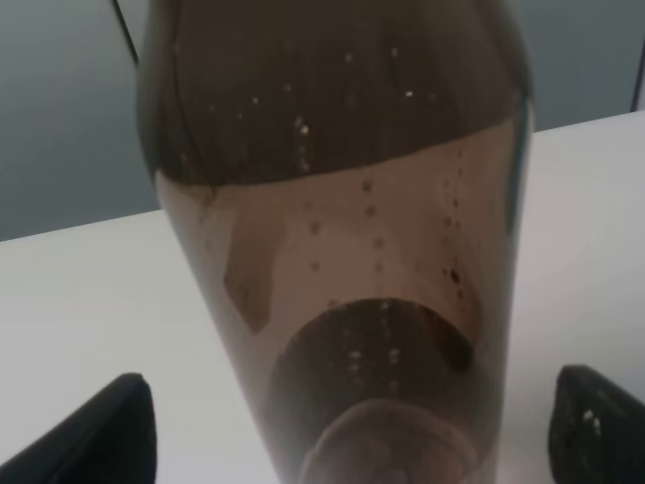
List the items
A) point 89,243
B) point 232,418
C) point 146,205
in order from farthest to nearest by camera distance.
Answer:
1. point 146,205
2. point 89,243
3. point 232,418

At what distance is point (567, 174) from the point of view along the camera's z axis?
0.34 metres

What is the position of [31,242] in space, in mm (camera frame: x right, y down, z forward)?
(-165, 2, 353)

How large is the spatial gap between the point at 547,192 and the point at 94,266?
0.24 m

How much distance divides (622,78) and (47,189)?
1.544 ft

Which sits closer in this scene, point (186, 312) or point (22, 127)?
point (186, 312)

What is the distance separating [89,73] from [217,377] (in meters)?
0.27

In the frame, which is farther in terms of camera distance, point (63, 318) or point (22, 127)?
point (22, 127)

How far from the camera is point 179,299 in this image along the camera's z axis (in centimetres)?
30.0

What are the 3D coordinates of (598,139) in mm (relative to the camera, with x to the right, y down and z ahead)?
(159, -57, 355)

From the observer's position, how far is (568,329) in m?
0.26

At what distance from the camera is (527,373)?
0.24 meters

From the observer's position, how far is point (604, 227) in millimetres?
300

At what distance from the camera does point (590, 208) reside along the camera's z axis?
31.2 centimetres

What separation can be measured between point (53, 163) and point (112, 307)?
215 millimetres

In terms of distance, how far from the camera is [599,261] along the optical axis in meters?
0.28

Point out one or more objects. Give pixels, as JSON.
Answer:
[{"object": "bottle", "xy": [343, 252]}]

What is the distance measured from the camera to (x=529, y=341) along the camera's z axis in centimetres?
25.3
